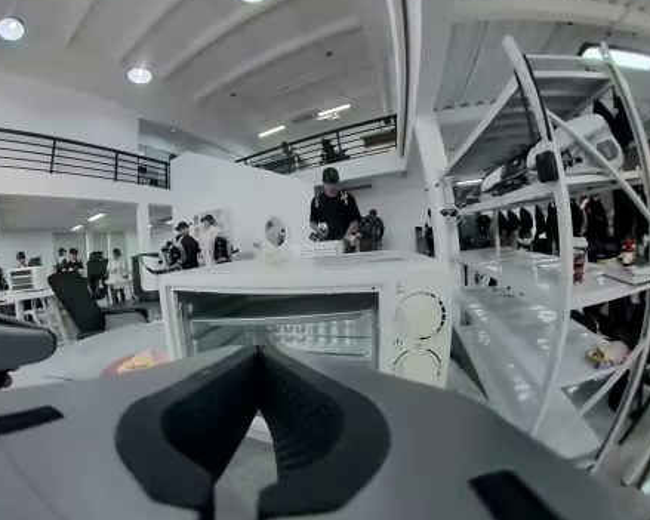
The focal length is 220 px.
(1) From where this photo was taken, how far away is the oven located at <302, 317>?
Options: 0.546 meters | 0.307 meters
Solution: 0.307 meters
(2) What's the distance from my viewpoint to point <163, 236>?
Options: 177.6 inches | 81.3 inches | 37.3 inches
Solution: 177.6 inches
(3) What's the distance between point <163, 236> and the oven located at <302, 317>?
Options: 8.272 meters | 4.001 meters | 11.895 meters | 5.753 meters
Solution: 5.753 meters
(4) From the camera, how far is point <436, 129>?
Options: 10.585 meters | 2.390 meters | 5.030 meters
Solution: 2.390 meters
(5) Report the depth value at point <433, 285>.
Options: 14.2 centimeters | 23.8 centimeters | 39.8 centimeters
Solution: 23.8 centimeters
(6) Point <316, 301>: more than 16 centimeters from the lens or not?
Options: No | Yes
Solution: Yes
